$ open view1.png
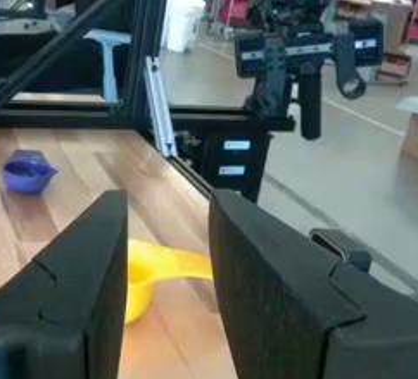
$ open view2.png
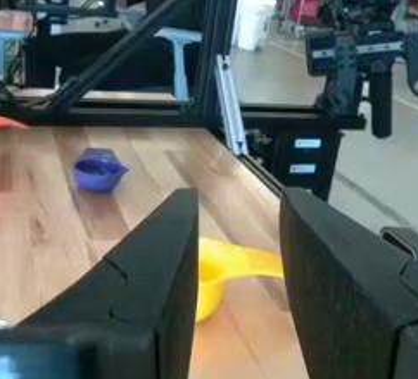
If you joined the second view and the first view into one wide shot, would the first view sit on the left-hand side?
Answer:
No.
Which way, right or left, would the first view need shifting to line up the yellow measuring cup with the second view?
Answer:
Right.
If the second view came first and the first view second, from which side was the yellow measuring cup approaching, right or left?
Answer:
Right.
